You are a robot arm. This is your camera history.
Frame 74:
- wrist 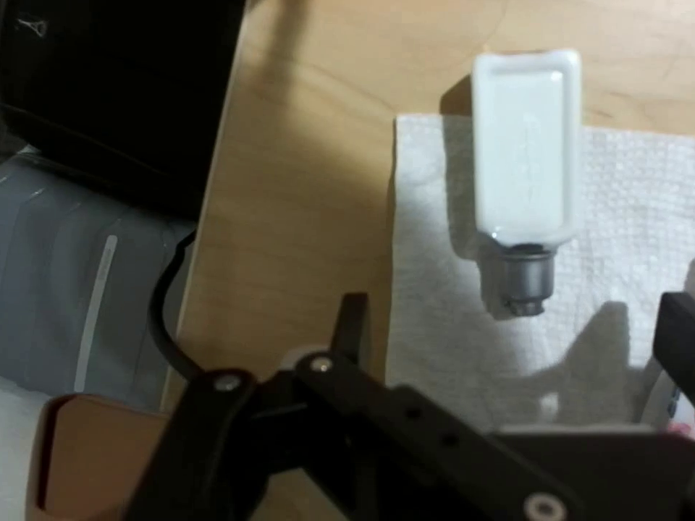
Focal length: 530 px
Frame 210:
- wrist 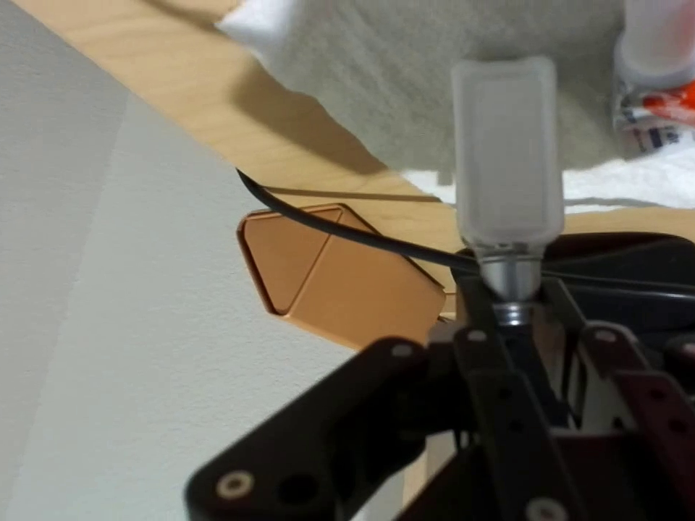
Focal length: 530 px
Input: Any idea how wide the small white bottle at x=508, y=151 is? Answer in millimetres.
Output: Approximately 32mm
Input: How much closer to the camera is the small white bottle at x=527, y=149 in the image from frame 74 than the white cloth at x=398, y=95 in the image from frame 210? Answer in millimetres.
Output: 31mm
